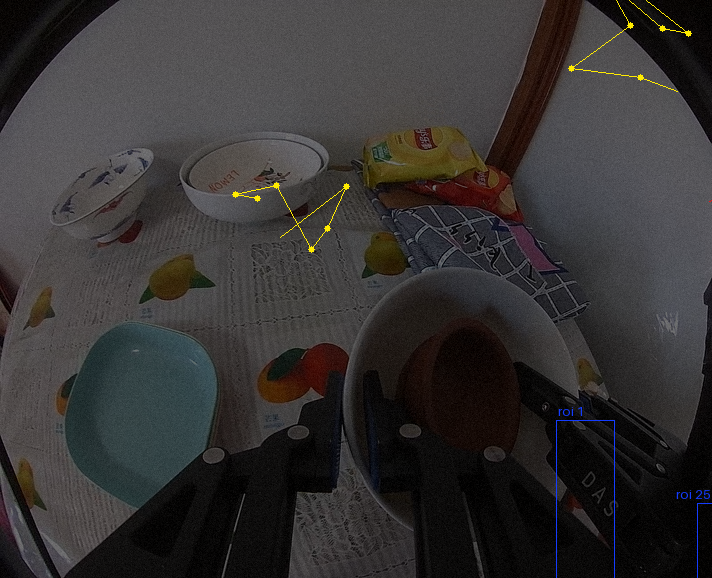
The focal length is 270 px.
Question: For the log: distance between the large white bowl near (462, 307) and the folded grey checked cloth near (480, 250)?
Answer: Approximately 22.2 centimetres

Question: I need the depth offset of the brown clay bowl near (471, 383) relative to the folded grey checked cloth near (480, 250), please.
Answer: Approximately -18.8 centimetres

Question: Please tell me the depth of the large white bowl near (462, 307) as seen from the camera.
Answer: Approximately 13.4 centimetres

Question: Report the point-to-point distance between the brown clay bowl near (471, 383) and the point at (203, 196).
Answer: Approximately 29.2 centimetres

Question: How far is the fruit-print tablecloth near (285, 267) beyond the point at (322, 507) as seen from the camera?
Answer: Approximately 11.8 centimetres

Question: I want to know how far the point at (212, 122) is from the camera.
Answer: Approximately 31.5 centimetres

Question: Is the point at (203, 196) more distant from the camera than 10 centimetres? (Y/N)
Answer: Y

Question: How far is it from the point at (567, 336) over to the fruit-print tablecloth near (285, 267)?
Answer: Approximately 40.1 centimetres

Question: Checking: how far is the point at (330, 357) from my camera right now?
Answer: Approximately 24.0 centimetres

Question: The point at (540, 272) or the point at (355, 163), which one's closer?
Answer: The point at (540, 272)

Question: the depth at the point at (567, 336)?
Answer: Approximately 31.2 centimetres

